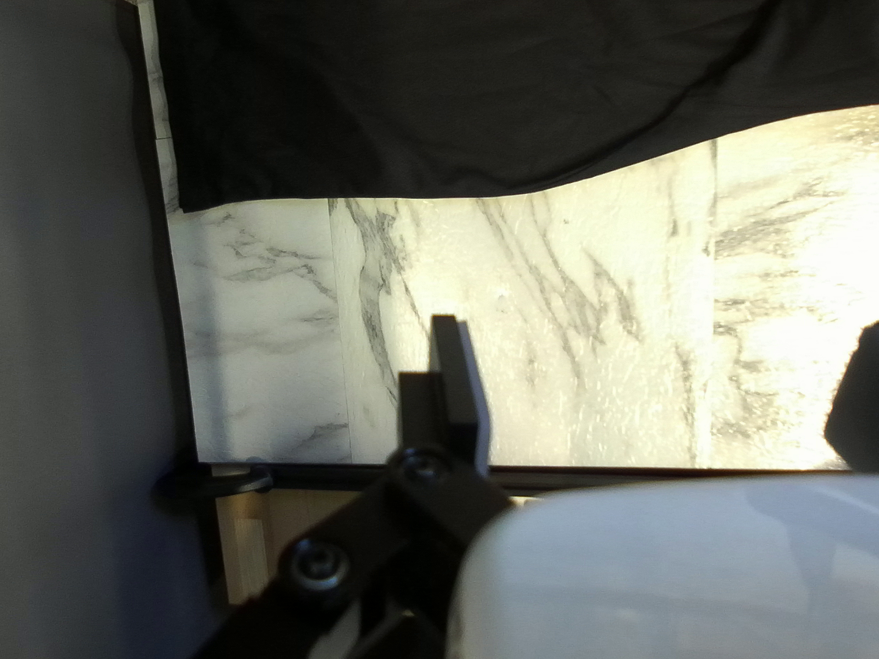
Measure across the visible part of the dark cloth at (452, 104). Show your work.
Physical span ~ 53.8 cm
Endpoints: (169, 104), (860, 104)
Apparent span = 860 - 169 = 691 px
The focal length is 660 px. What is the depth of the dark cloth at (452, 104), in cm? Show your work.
Distance from the camera = focal length * physical span / apparent span = 660 * 53.8 / 691 = 51.4 cm
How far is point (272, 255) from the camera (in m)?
0.59
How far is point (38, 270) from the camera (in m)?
0.49
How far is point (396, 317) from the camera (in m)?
0.58
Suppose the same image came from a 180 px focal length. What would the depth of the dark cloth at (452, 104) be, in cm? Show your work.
Distance from the camera = focal length * physical span / apparent span = 180 * 53.8 / 691 = 14.0 cm
